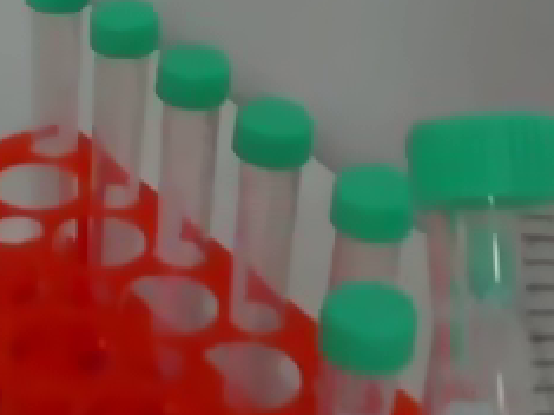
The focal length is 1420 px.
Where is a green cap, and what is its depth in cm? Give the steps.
Position in the image: (366, 333)
Endpoints: (319, 328), (416, 328)
Size in the image = 416 - 319 = 97 px
True size ≈ 2.0 cm
Distance = focal length · true size / size in the image = 1420 · 2.0 / 97 = 29.3 cm
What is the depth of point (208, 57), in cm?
40.0
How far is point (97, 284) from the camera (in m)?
0.427
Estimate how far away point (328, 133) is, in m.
0.589
